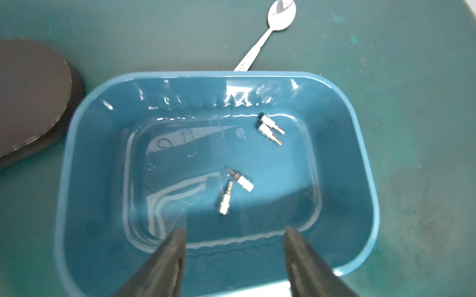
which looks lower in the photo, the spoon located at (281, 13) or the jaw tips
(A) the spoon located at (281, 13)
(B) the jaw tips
(B) the jaw tips

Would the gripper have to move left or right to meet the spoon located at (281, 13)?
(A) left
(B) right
(B) right

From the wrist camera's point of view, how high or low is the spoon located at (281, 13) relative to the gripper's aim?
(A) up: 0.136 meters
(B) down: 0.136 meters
(A) up: 0.136 meters

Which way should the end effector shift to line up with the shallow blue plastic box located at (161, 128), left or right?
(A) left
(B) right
(A) left

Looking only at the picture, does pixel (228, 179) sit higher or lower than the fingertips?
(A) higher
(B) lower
(A) higher

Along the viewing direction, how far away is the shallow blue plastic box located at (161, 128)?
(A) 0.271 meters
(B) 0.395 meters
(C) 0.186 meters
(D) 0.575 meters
(C) 0.186 meters

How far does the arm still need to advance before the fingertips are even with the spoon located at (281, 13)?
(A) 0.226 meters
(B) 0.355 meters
(A) 0.226 meters

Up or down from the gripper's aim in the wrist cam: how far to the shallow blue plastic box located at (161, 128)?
Up: 0.019 meters.

